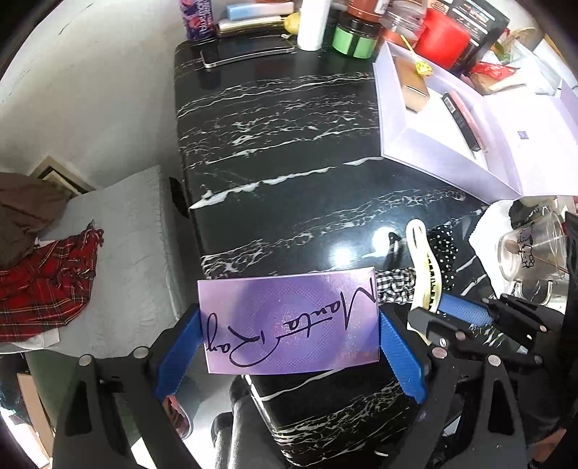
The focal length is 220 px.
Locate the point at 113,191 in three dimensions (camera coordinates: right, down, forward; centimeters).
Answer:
(-49.0, -14.7, 46.6)

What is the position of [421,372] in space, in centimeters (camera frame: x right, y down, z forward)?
(4.7, 4.6, 5.9)

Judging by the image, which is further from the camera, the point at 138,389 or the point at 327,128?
the point at 327,128

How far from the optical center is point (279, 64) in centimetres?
24.2

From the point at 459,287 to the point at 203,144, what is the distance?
324 mm

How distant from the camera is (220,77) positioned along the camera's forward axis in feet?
0.75

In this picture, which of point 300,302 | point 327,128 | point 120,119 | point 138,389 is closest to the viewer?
point 138,389

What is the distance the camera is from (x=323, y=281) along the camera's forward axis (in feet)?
0.33

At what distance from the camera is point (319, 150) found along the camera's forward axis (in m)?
0.21

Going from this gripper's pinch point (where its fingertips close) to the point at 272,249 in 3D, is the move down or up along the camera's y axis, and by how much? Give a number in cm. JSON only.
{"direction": "up", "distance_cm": 3.0}

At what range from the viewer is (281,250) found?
0.617 ft

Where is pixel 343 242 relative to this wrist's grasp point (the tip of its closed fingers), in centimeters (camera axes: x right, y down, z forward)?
(5.0, -3.6, 6.3)

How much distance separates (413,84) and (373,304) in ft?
0.97

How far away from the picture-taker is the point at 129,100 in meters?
0.34

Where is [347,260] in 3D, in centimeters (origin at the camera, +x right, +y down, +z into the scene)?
(5.2, 1.5, 19.1)

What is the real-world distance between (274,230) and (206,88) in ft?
0.71

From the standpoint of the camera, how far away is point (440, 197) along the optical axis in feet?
0.71

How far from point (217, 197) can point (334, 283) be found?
14.0 centimetres

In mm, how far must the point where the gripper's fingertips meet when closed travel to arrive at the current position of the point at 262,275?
57

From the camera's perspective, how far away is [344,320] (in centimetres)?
9.9

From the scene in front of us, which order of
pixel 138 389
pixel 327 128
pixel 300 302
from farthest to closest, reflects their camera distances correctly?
pixel 327 128
pixel 300 302
pixel 138 389

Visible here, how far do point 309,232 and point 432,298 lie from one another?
0.12 m

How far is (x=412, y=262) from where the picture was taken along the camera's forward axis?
196 mm

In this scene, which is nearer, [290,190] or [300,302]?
[300,302]

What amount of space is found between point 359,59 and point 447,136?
0.20 meters

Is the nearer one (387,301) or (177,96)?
(387,301)

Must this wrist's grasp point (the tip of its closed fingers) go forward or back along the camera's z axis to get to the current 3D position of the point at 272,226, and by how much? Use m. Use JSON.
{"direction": "forward", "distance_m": 0.061}
